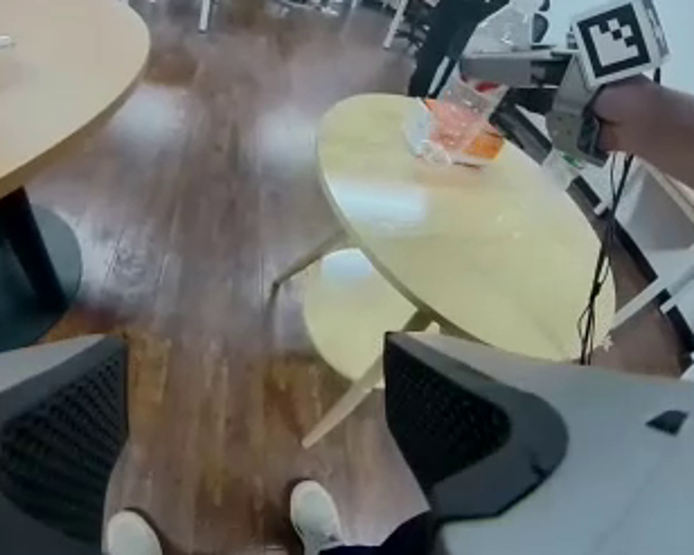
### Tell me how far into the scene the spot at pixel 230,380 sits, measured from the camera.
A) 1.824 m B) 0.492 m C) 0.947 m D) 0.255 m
C

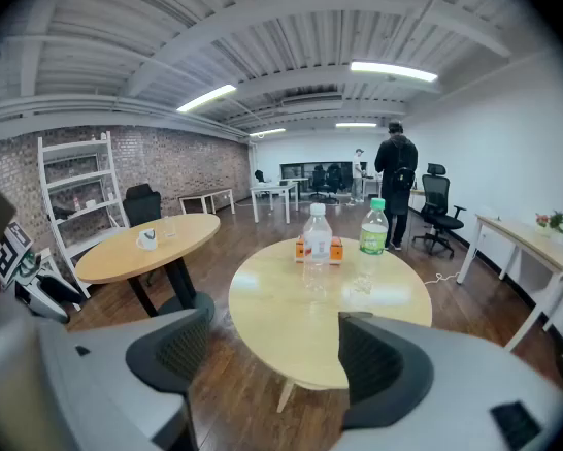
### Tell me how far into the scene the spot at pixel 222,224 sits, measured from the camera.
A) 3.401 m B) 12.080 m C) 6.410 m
A

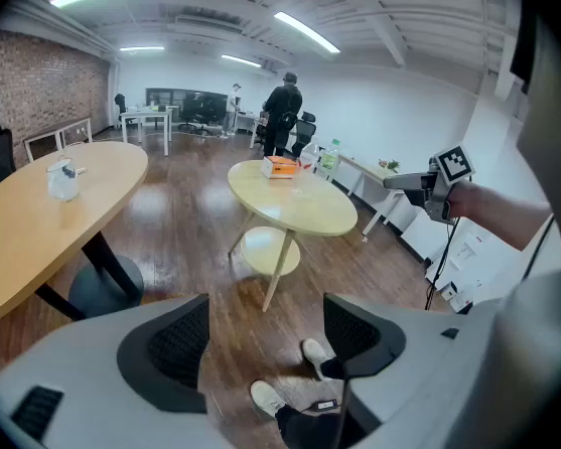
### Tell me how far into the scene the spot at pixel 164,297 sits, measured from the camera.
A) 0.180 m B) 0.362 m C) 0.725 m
C

